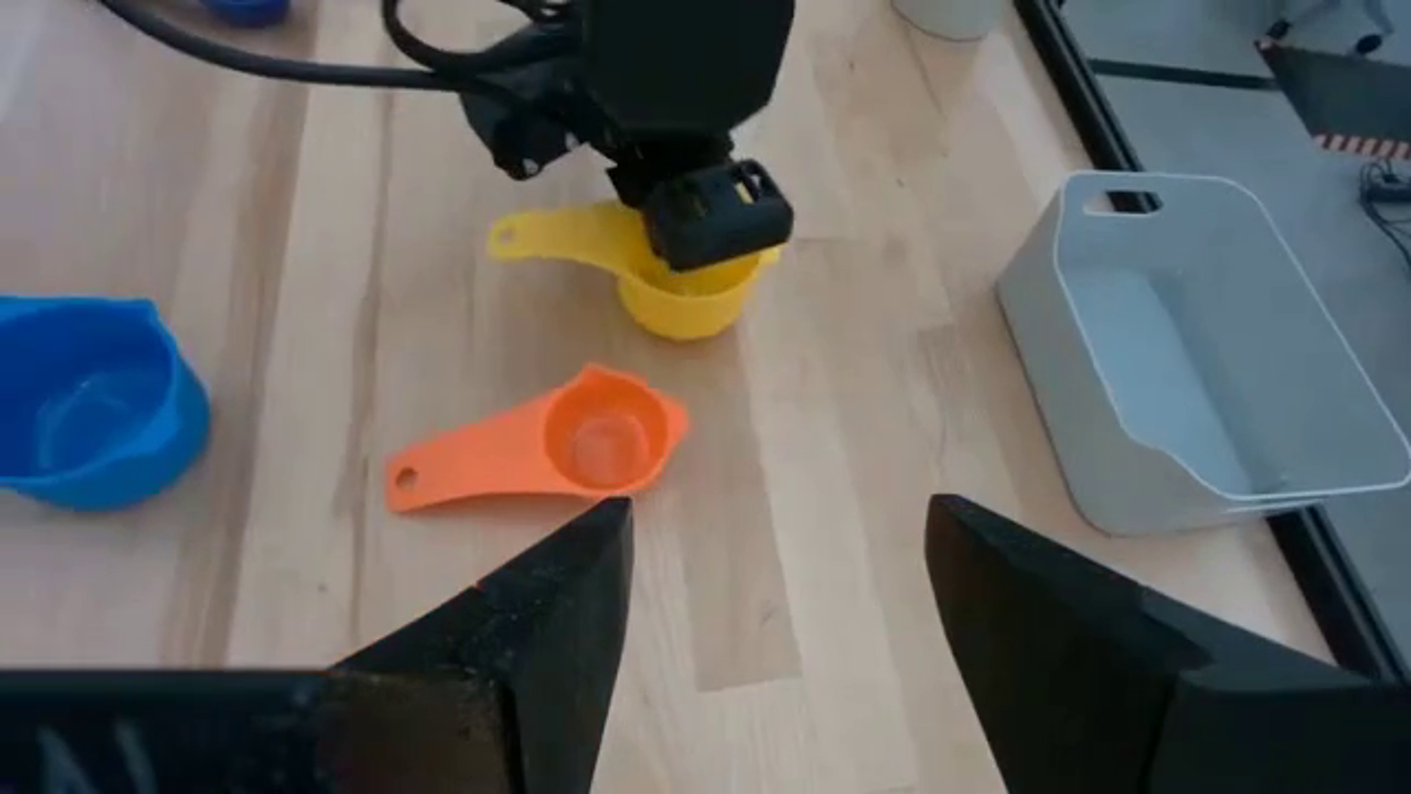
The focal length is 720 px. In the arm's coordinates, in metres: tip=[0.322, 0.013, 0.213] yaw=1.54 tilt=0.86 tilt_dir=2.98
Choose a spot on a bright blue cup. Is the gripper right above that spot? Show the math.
Bright blue cup: pixel (104, 409)
Spot straight below the gripper: (657, 695)
Gap right in the image ≈ -0.251 m
Gap up in the image ≈ 0.110 m
Image right, in the arm's axes = (cos(yaw), sin(yaw)) = (cos(1.54), sin(1.54)) = (0.031, 1.000)
Image up, in the arm's axes = (-sin(yaw), cos(yaw)) = (-1.000, 0.031)
Move = gap right · image right + gap up · image up = -0.251 · (0.031, 1.000) + 0.110 · (-1.000, 0.031) = (-0.118, -0.248) m
Goal = tip + move = (0.322, 0.013) + (-0.118, -0.248) = (0.204, -0.235) m
Length of the move = √((-0.118)² + (-0.248)²) = 0.275 m
Lined up (within 0.02 m)? 0.275 ≥ 0.02, so no
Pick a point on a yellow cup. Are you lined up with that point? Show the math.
Yellow cup: pixel (684, 305)
Spot straight below the gripper: (657, 695)
Gap right in the image ≈ 0.003 m
Gap up in the image ≈ 0.170 m
Image right, in the arm's axes = (cos(yaw), sin(yaw)) = (cos(1.54), sin(1.54)) = (0.031, 1.000)
Image up, in the arm's axes = (-sin(yaw), cos(yaw)) = (-1.000, 0.031)
Move = gap right · image right + gap up · image up = 0.003 · (0.031, 1.000) + 0.170 · (-1.000, 0.031) = (-0.170, 0.008) m
Goal = tip + move = (0.322, 0.013) + (-0.170, 0.008) = (0.152, 0.021) m
Length of the move = √((-0.170)² + 0.008²) = 0.170 m
Lined up (within 0.02 m)? 0.170 ≥ 0.02, so no
